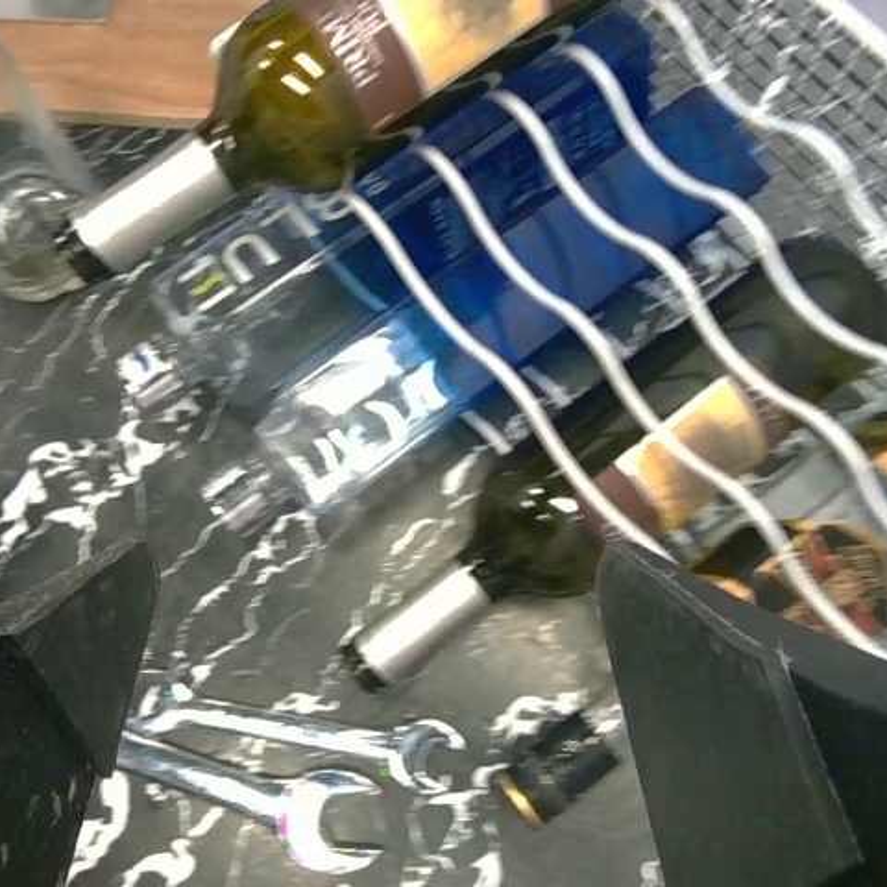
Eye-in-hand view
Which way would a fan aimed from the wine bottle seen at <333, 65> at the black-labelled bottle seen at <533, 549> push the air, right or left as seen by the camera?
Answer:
right
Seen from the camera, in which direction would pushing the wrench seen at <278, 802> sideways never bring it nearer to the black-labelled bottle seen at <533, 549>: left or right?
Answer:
left
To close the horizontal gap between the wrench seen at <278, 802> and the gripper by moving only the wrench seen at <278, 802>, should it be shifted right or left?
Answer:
right
